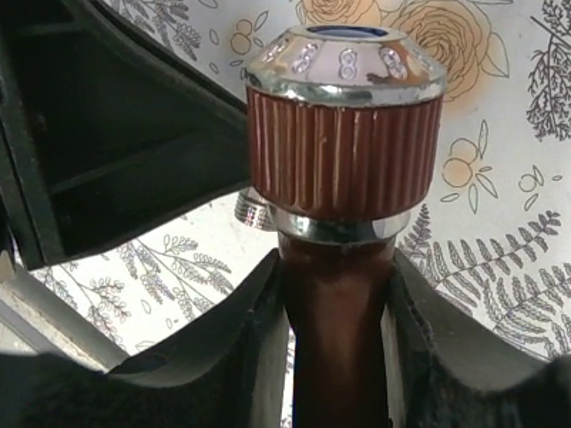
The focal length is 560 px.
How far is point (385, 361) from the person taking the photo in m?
0.119

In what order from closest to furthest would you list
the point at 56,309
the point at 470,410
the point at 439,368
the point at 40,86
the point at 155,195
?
the point at 470,410, the point at 439,368, the point at 40,86, the point at 155,195, the point at 56,309

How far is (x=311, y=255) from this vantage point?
4.45 inches

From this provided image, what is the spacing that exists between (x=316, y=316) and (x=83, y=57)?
0.086 meters

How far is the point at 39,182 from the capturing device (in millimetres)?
139

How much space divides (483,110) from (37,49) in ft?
0.450

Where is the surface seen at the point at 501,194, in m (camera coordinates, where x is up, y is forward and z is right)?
(0.007, 0.189, 0.076)

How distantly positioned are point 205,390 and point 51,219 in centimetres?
9.8

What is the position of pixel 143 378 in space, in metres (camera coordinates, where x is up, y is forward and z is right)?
(-0.020, 0.069, -0.017)

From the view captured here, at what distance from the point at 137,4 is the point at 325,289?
0.560ft

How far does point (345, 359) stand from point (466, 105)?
0.112 metres

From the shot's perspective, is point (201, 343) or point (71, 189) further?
point (71, 189)

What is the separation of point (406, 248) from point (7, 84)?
13.8 cm

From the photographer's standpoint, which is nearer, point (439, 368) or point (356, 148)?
point (439, 368)

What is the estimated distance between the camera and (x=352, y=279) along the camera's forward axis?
11.4 centimetres

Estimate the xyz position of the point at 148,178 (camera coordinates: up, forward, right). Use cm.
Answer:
(1.0, 16.4, -3.9)

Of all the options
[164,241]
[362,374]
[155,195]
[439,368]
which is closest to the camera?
[439,368]

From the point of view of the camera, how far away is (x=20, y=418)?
3.4cm

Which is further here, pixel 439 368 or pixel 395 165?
pixel 395 165

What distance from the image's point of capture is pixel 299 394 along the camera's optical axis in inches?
4.79

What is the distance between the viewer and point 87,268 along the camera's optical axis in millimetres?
263

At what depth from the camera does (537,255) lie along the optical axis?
188 mm

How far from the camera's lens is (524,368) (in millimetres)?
68
